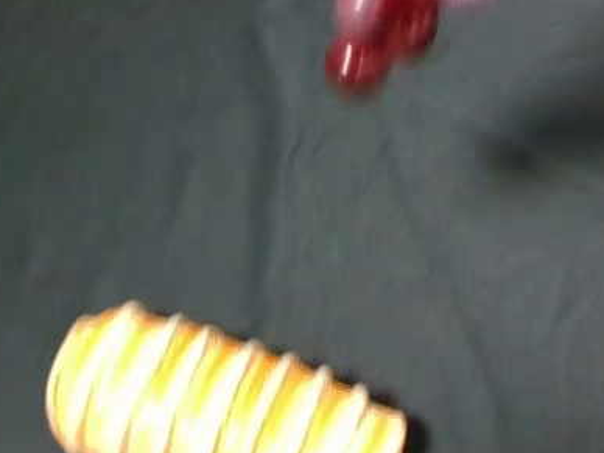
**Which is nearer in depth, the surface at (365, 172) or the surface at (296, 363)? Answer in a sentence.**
That's the surface at (296, 363).

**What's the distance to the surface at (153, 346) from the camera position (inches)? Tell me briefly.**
Maybe 15.0 in.

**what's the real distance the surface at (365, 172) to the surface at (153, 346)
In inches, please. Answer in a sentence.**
It comes to 5.4 in.

